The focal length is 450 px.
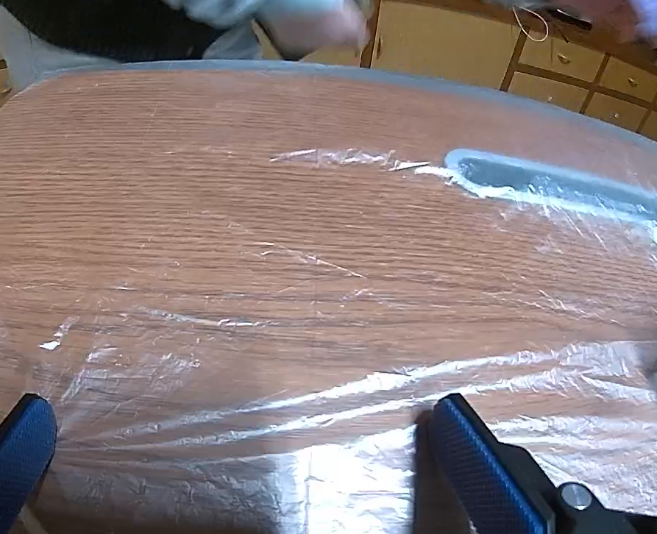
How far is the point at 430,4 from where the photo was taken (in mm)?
1257

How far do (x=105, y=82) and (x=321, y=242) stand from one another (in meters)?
0.151

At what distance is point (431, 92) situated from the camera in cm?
23.7

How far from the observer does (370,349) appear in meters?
0.137

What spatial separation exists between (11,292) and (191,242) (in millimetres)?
66

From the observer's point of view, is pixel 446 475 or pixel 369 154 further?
pixel 369 154

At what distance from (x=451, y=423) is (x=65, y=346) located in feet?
0.371

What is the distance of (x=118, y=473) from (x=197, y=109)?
16.1 cm

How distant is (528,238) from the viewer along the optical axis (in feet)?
0.585

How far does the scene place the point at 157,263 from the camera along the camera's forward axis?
14.2 centimetres

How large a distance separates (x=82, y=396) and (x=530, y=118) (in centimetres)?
26.4

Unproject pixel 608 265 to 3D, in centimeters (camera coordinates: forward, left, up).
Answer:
(17.9, -12.9, 0.2)

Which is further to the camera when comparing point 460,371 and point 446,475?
point 460,371

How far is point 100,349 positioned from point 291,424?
0.061 m

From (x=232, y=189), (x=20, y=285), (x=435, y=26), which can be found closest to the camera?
(x=20, y=285)

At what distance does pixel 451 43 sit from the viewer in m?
1.377

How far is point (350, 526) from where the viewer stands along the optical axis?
10.4 cm

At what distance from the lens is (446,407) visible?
11.3cm

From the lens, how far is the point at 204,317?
13.4 cm

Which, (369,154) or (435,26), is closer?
(369,154)

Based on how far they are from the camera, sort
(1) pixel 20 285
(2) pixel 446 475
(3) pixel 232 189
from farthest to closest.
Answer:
(3) pixel 232 189
(1) pixel 20 285
(2) pixel 446 475

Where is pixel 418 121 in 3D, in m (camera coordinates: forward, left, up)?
(0.215, -0.046, 0.071)

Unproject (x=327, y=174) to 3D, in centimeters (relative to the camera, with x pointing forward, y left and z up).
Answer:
(18.0, 0.0, 3.7)
